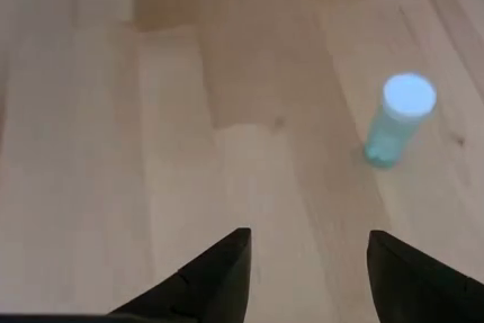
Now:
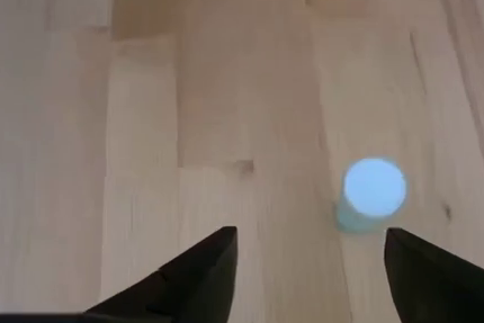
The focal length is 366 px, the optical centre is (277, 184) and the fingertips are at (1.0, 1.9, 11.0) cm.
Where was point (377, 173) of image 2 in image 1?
[411, 84]
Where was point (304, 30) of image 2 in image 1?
[309, 14]
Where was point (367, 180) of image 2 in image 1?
[404, 89]
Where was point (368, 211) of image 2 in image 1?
[407, 110]
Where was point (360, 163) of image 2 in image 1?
[393, 79]
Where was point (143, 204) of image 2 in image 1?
[185, 166]
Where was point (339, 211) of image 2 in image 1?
[370, 145]
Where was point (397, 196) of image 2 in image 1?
[430, 101]
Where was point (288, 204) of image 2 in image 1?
[321, 149]
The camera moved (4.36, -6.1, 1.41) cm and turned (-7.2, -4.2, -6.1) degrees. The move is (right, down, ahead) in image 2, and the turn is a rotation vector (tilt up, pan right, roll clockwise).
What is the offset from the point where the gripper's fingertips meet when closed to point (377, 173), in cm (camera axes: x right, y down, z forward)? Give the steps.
Match in image 1: (411, 84)
Lens distortion: small
Without the rotation = (411, 84) rotated by (7.2, 4.2, 6.1) degrees = (462, 46)
Shift in y = 46 - 173 = -127 px
Pixels from centre = 46 - 184 = -138 px
Depth = (focal length * move down - pixels from centre * move ahead) / shift = (366 * (-6.1) - (-138) * 1.41) / (-127) = (-2232.6 - (-194.58)) / (-127) = -2038.02 / (-127) = 16.0 cm
Right of the camera = (x - centre x) * depth / focal length = (377 - 277) * 16.0 / 366 = 4.4 cm
Down from the camera = (y - centre y) * depth / focal length = (173 - 184) * 16.0 / 366 = -0.5 cm
Offset = (right, down, depth) - fingertips = (4.4, -0.5, 16.0) - (1.0, 1.9, 11.0) = (3.4, -2.4, 5.0) cm
Is that point where the fingertips would close? no
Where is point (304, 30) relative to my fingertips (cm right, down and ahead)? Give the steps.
Match in image 1: (309, 14)
Lens distortion: small
Without the rotation = (309, 14) rotated by (7.2, 4.2, 6.1) degrees = (362, -42)
Shift in y = -42 - 30 = -72 px
Pixels from centre = -42 - 184 = -226 px
Depth = (focal length * move down - pixels from centre * move ahead) / shift = (366 * (-6.1) - (-226) * 1.41) / (-72) = (-2232.6 - (-318.66)) / (-72) = -1913.94 / (-72) = 26.6 cm
Right of the camera = (x - centre x) * depth / focal length = (304 - 277) * 26.6 / 366 = 2.0 cm
Down from the camera = (y - centre y) * depth / focal length = (30 - 184) * 26.6 / 366 = -11.2 cm
Offset = (right, down, depth) - fingertips = (2.0, -11.2, 26.6) - (1.0, 1.9, 11.0) = (1.0, -13.1, 15.6) cm
Is that point where the fingertips would close? no
